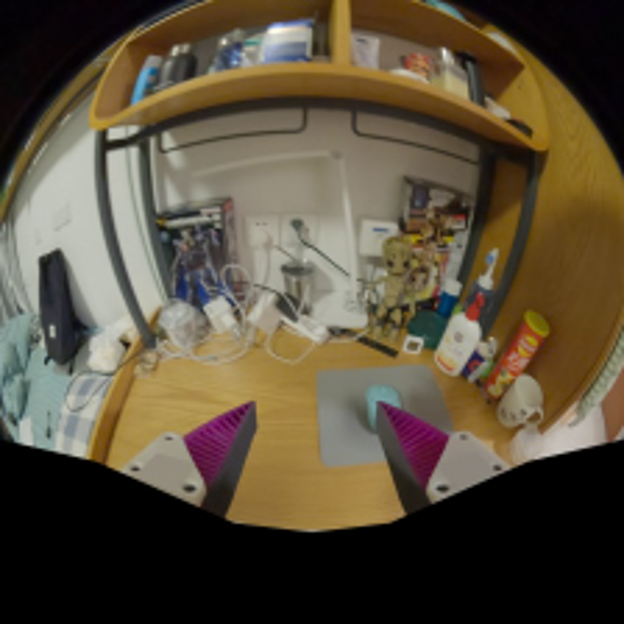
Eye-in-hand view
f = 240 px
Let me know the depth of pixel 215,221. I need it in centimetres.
Maybe 49.1 centimetres.
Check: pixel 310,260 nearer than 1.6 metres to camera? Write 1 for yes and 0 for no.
1
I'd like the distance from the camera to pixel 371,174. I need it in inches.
20.0 inches from the camera.
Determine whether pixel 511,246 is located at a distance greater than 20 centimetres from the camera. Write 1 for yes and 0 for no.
1
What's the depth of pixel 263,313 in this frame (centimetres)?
54.7 centimetres.
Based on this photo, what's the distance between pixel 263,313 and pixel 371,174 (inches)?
I get 16.6 inches.
